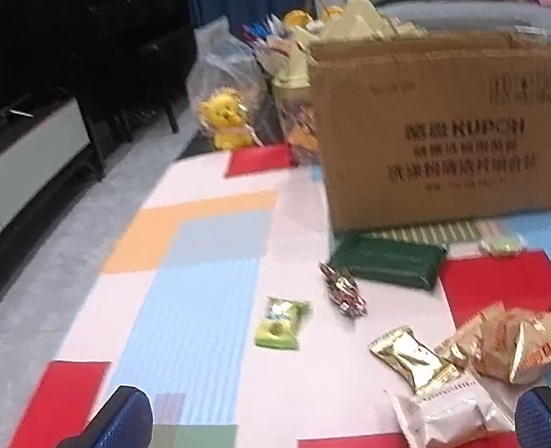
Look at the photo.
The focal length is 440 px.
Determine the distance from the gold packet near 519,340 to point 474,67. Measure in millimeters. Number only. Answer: 204
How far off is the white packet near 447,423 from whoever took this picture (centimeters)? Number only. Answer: 18.8
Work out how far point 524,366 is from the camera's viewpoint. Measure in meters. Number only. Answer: 0.195
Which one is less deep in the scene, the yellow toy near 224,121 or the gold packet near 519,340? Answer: gold packet
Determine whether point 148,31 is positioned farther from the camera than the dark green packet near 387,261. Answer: yep
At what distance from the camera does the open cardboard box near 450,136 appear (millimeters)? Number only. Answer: 326
